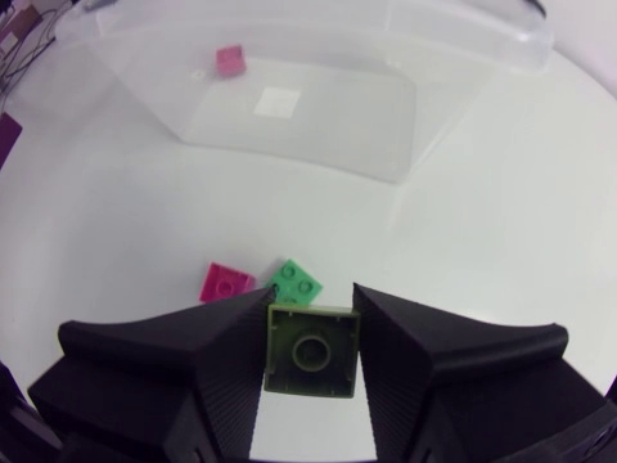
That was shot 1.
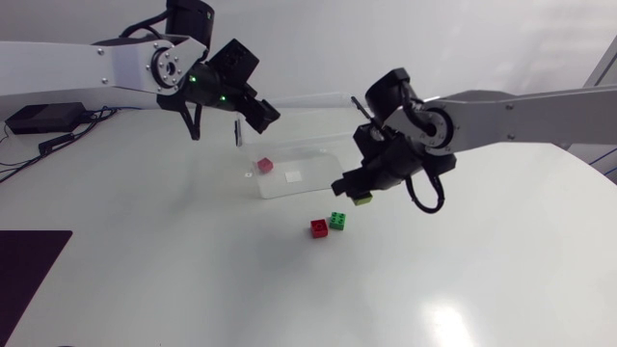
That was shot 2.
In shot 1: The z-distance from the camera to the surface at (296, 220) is 9.3 in.
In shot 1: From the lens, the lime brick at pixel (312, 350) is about 3.8 in away.
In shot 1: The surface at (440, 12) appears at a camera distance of 2.7 in.
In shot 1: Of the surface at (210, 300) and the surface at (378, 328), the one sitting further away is the surface at (210, 300).
